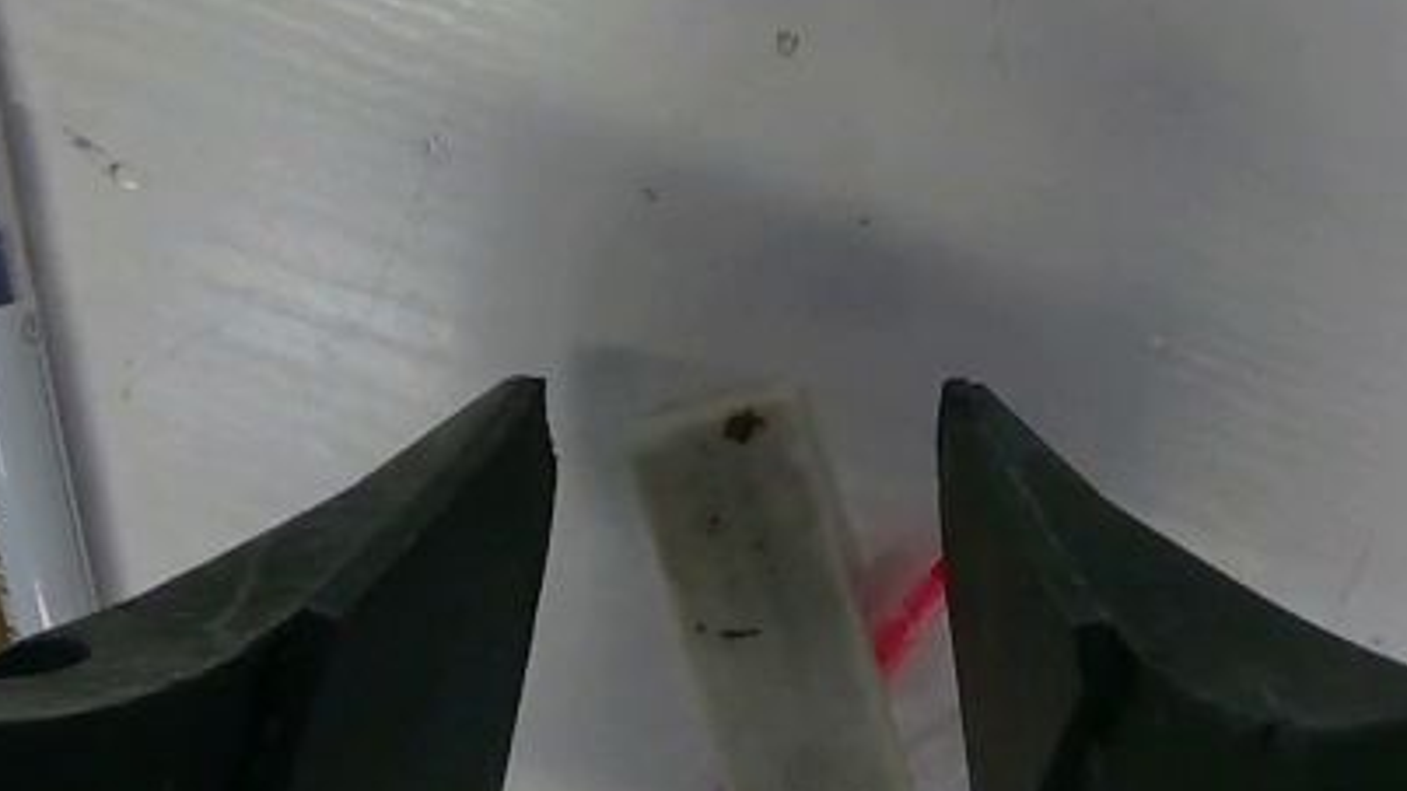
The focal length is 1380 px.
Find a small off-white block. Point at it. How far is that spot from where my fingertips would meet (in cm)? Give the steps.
Where the fingertips would meet: pixel (740, 415), depth ≈ 14.9 cm
Small off-white block: pixel (736, 477), depth ≈ 15.8 cm
Forward = object depth - fingertip depth = 15.8 - 14.9 = 0.9 cm
Right of the fingertips ≈ -0.1 cm
Down from the fingertips ≈ 0.8 cm
Total distance = √(forward² + right² + down²) = √(0.9² + (-0.1)² + 0.8²) = 1.2 cm
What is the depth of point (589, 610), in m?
0.169
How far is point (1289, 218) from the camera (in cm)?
15.8
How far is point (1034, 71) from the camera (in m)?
0.151
